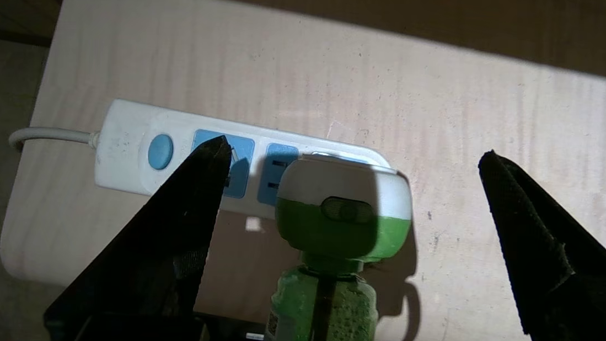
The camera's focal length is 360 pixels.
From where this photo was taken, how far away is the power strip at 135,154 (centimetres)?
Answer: roughly 21.2 cm
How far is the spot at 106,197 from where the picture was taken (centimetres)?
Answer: roughly 24.0 cm
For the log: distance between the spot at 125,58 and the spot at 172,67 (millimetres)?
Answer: roughly 32 mm
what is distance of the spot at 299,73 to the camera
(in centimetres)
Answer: roughly 24.1 cm
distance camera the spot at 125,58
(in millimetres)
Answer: roughly 244 mm
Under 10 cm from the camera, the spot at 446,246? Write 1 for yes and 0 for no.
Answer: 0
